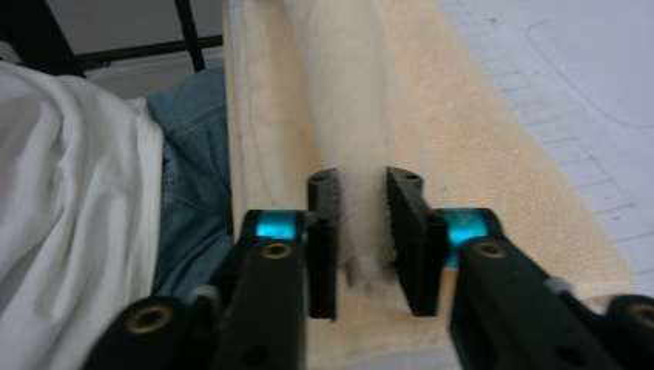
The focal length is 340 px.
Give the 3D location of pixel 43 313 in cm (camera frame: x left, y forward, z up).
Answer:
(17.8, 21.0, -8.2)

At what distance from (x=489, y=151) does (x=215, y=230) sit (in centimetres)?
24.4

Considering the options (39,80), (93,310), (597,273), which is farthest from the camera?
(39,80)

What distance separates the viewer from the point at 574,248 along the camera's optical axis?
7.55 inches

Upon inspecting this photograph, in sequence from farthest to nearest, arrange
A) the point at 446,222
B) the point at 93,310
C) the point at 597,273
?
1. the point at 93,310
2. the point at 597,273
3. the point at 446,222

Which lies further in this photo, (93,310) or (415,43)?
(415,43)

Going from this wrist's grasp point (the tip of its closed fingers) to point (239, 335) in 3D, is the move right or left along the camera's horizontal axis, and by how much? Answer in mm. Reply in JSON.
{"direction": "left", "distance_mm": 21}

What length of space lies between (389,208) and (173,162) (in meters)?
0.259

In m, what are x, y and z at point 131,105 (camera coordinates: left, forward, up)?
(0.202, 0.346, 0.082)

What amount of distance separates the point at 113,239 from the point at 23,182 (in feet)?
0.215

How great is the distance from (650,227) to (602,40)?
0.198 meters

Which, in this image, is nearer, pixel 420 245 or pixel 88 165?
pixel 420 245

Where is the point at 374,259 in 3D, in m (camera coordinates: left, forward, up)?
(-0.014, 0.101, -0.023)

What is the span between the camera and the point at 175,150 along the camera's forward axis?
0.358 metres

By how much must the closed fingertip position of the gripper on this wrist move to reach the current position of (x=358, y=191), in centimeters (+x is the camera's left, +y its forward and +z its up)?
(-0.3, 1.0, 0.4)

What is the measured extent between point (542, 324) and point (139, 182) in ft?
0.983

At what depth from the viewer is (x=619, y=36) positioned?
30.8cm

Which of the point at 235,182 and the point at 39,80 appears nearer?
the point at 235,182

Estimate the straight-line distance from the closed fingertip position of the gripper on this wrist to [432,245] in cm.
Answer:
3.9

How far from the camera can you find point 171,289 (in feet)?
0.889

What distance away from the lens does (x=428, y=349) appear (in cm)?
16.5

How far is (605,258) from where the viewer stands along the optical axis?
188 millimetres

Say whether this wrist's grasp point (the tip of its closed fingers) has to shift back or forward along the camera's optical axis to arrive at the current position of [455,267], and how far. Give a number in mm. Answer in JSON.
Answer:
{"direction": "back", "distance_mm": 34}

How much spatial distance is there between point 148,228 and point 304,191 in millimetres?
141

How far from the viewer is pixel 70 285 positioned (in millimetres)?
220

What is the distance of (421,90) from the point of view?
26.9 centimetres

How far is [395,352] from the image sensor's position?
16.4 centimetres
